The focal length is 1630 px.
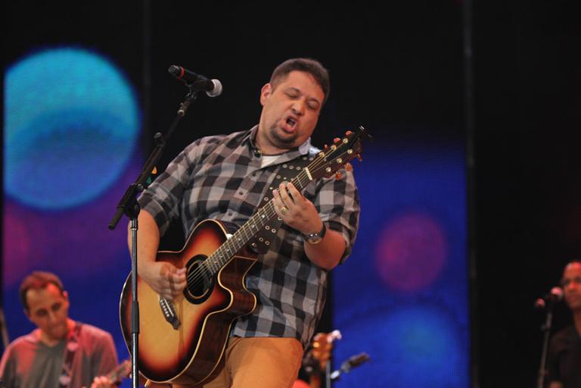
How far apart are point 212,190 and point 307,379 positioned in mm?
6639

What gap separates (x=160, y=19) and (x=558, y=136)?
11.7 feet

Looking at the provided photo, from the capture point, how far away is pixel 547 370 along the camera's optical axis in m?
13.1

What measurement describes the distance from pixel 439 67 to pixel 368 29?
67 cm

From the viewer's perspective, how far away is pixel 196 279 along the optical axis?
6418mm

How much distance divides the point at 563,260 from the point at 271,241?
8.19 metres

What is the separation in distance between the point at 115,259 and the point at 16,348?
1.24 m

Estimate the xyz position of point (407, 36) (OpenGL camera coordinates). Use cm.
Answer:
(98, 131, -1357)

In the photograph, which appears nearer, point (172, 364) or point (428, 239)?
point (172, 364)

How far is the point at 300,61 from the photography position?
22.5 ft

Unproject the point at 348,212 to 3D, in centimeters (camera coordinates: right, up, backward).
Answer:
(23, -7, -646)

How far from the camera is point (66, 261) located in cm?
1316

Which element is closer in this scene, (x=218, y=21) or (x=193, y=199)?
(x=193, y=199)

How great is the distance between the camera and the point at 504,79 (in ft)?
45.0

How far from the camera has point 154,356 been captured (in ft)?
21.4

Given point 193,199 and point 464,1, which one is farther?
point 464,1

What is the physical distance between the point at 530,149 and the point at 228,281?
26.4 feet

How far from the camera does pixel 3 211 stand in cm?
1361

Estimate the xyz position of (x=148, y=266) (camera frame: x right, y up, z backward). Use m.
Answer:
(-0.58, -0.29, -6.59)

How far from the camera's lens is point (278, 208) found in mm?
5871

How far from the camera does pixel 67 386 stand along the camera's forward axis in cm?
1170
